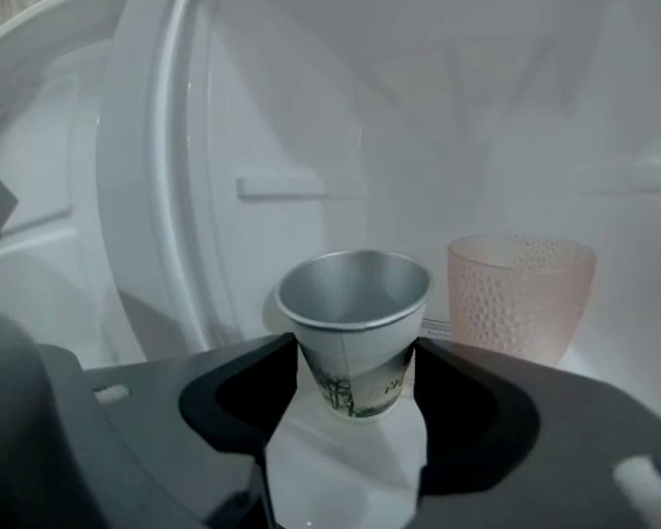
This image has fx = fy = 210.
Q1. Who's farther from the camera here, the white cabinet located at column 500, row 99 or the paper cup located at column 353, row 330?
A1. white cabinet

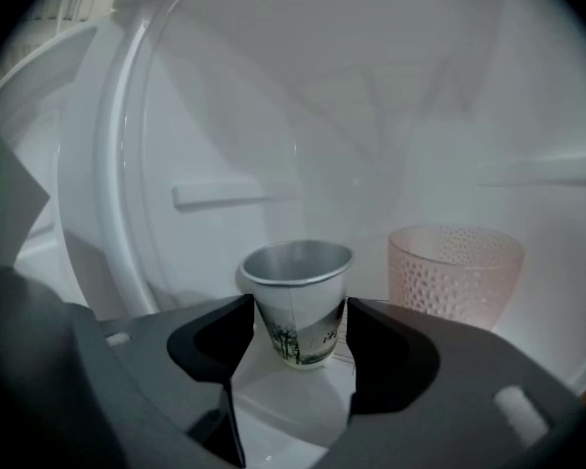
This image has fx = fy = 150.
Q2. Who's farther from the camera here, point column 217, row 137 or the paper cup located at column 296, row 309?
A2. point column 217, row 137

